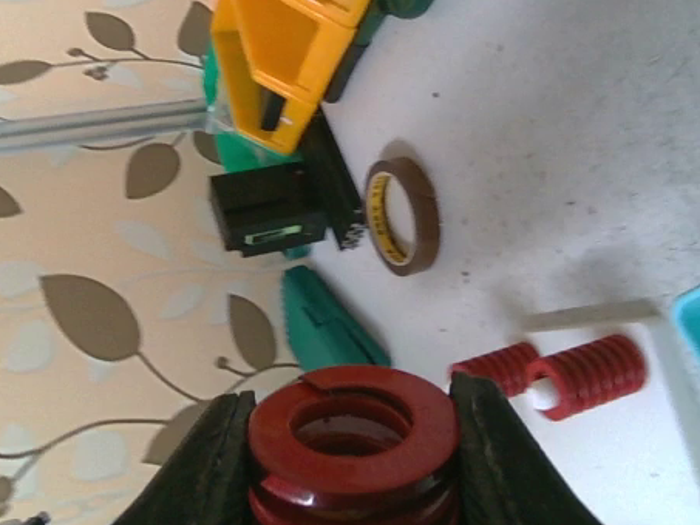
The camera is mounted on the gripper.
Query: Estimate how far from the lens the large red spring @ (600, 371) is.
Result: It's roughly 28.2 centimetres from the lens.
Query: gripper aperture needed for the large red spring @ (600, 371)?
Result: 2.8 centimetres, roughly.
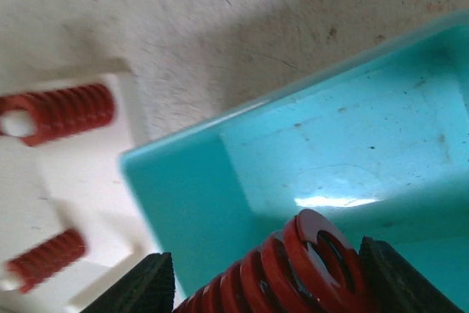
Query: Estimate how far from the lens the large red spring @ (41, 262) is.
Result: It's roughly 25.3 centimetres from the lens.
